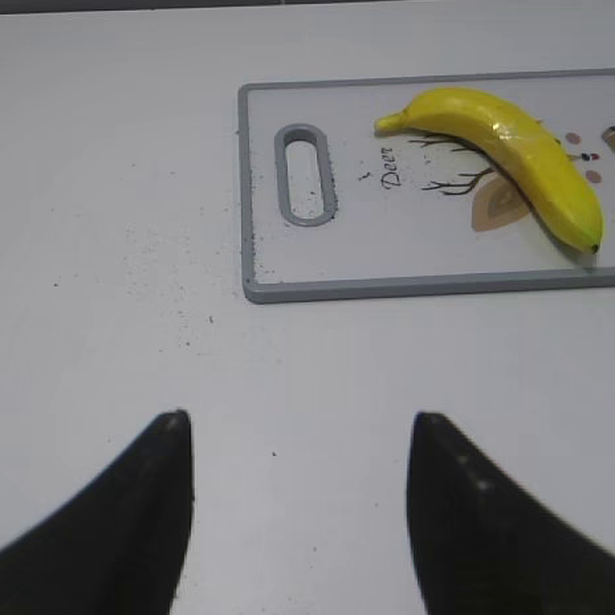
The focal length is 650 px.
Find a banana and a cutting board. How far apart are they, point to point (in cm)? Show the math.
Banana: pixel (495, 125), depth ≈ 45.9 cm
Cutting board: pixel (400, 215), depth ≈ 45.1 cm
Difference in the image plane ≈ 9.3 cm
Depth difference = 45.9 - 45.1 = 0.8 cm
Total distance = √(difference in the image plane² + depth difference²) = √(9.3² + 0.8²) = 9.3 cm
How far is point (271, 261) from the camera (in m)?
0.43
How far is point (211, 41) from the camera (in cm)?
60.3
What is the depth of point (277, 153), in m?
0.49
